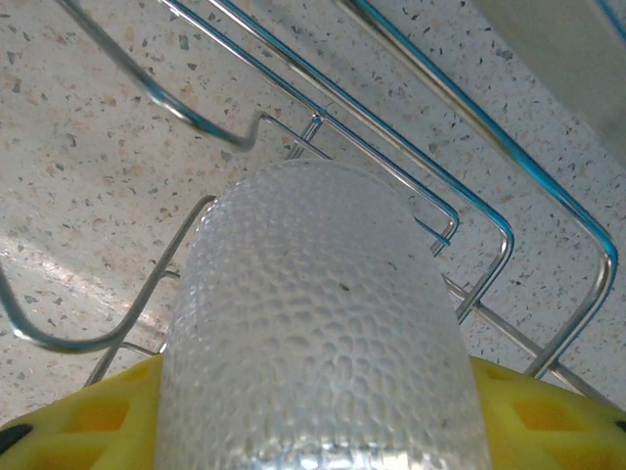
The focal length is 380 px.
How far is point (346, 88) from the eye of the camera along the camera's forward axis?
0.468 ft

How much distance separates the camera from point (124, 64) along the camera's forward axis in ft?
0.419

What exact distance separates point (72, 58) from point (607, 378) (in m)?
0.299

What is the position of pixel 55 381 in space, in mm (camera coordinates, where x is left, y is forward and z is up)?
(110, 160, -60)

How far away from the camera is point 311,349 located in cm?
6.0

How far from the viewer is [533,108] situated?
157 millimetres

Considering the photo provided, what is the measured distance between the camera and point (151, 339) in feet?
0.530

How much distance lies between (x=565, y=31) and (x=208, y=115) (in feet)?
0.468

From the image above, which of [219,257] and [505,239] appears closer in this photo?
[219,257]

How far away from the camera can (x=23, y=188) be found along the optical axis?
0.135 m

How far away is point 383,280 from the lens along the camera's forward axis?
69mm

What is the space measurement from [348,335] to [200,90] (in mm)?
109

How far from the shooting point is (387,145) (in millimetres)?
152

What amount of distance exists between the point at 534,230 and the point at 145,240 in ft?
0.559

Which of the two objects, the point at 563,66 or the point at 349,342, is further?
the point at 563,66

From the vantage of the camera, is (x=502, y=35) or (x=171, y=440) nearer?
(x=171, y=440)

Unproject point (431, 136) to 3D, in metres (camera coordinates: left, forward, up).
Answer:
(-0.047, 0.154, 0.041)
